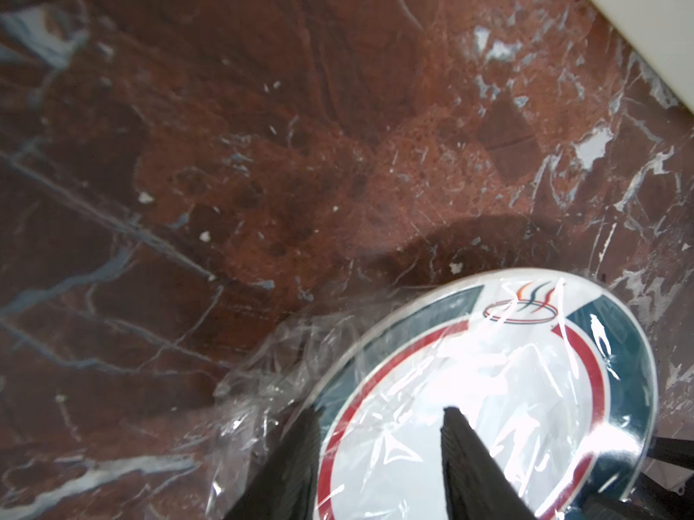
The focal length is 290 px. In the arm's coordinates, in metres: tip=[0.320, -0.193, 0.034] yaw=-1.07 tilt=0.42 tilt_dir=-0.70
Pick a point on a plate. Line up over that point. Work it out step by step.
Plate: at (524, 347)
Going straight down, the gripper lands at: (367, 397)
Gap right in the picture ~ 0.070 m
Gap up in the picture ~ 0.004 m
Picture right, in the arm's axes = (cos(yaw), sin(yaw)) = (cos(-1.07), sin(-1.07)) = (0.480, -0.877)
Picture up, in the arm's axes = (-sin(yaw), cos(yaw)) = (0.877, 0.480)
Move = gap right * picture right + gap up * picture up = 0.070 * (0.480, -0.877) + 0.004 * (0.877, 0.480) = (0.037, -0.059) m
Target = tip + move = (0.320, -0.193) + (0.037, -0.059) = (0.357, -0.252) m
Distance to move = sqrt(0.037**2 + (-0.059)**2) = 0.070 m
Already lined up (within 0.02 m)? 0.070 >= 0.02, so no
